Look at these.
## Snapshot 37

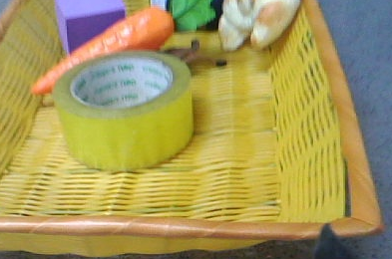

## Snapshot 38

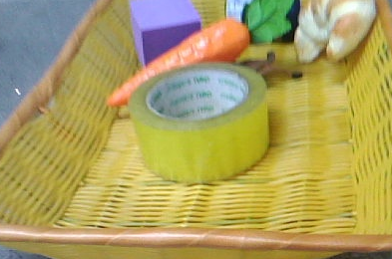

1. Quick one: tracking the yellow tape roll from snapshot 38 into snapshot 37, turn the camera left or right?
Left
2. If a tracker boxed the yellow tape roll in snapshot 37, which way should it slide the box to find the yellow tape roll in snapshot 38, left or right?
Right
